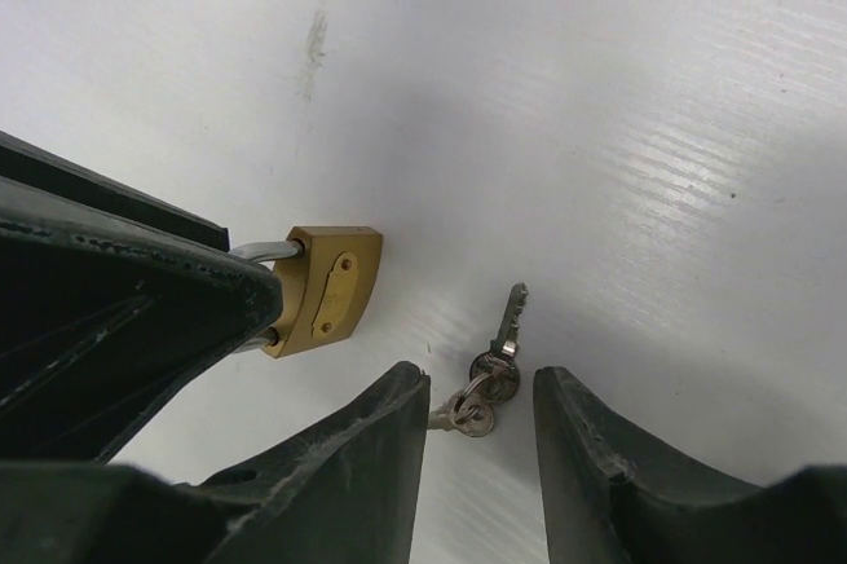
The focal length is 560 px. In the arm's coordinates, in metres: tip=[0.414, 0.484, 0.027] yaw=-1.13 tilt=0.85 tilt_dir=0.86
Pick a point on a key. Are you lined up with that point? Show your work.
Key: pixel (495, 362)
Going straight down, the gripper lands at: (491, 371)
Offset right in the picture ≈ 0.001 m
Offset up in the picture ≈ 0.003 m
Picture right, in the arm's axes = (cos(yaw), sin(yaw)) = (cos(-1.13), sin(-1.13)) = (0.427, -0.904)
Picture up, in the arm's axes = (-sin(yaw), cos(yaw)) = (0.904, 0.427)
Move = offset right * picture right + offset up * picture up = 0.001 * (0.427, -0.904) + 0.003 * (0.904, 0.427) = (0.003, 0.000) m
New position = tip + move = (0.414, 0.484) + (0.003, 0.000) = (0.417, 0.484) m
Distance to move = sqrt(0.003^2 + 0.000^2) = 0.003 m
Lined up (within 0.02 m)? 0.003 < 0.02, so yes
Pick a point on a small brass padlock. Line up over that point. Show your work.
Small brass padlock: pixel (327, 277)
Going straight down, the gripper lands at: (491, 371)
Offset right in the picture ≈ -0.039 m
Offset up in the picture ≈ 0.026 m
Picture right, in the arm's axes = (cos(yaw), sin(yaw)) = (cos(-1.13), sin(-1.13)) = (0.427, -0.904)
Picture up, in the arm's axes = (-sin(yaw), cos(yaw)) = (0.904, 0.427)
Move = offset right * picture right + offset up * picture up = -0.039 * (0.427, -0.904) + 0.026 * (0.904, 0.427) = (0.007, 0.046) m
New position = tip + move = (0.414, 0.484) + (0.007, 0.046) = (0.421, 0.530) m
Distance to move = sqrt(0.007^2 + 0.046^2) = 0.047 m
Lined up to begin with (within 0.02 m)? 0.047 >= 0.02, so no
